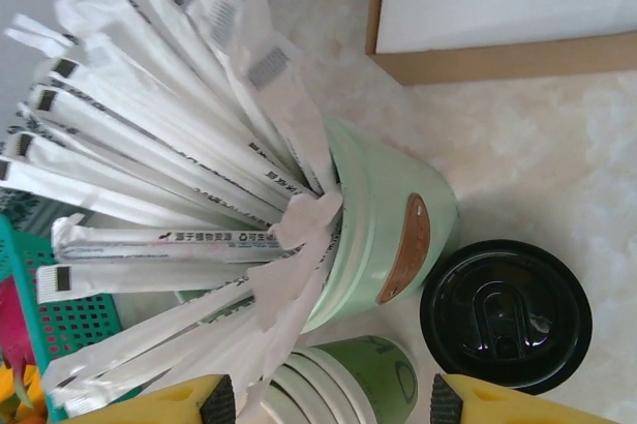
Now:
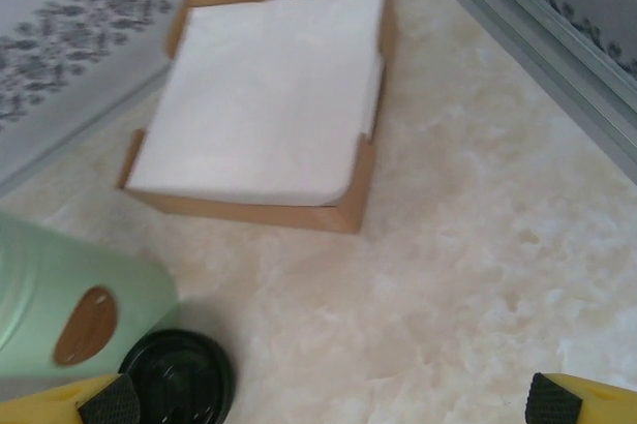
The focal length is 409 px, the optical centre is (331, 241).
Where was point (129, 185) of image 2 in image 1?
[381, 49]
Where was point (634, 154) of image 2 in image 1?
out of view
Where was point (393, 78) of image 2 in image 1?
out of view
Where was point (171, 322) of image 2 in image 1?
[456, 231]
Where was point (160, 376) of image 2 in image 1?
[471, 300]
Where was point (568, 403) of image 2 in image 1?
on the gripper
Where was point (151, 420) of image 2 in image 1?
[470, 353]
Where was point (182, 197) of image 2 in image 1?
[475, 48]
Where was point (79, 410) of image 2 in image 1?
on the gripper
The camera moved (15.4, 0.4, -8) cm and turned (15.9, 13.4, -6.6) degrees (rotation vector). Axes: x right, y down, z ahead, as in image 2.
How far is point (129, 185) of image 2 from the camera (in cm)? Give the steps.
In image 1: (381, 49)
Lens distortion: small
With the camera's turn undone = (381, 49) rotated by (-15.9, -13.4, 6.6) degrees = (298, 176)
Shift in x = 298 - 129 = 169 px
Pixels from centre = 298 - 331 = -33 px
Depth = (focal length · move right - pixels from centre · move ahead) / shift = (409 · 15.4 - (-33) · (-8)) / 169 = (6298.6 - 264) / 169 = 6034.6 / 169 = 35.7 cm
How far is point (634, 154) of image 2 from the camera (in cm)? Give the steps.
In image 1: out of view, so can't triangulate
Depth ≈ 29.7 cm
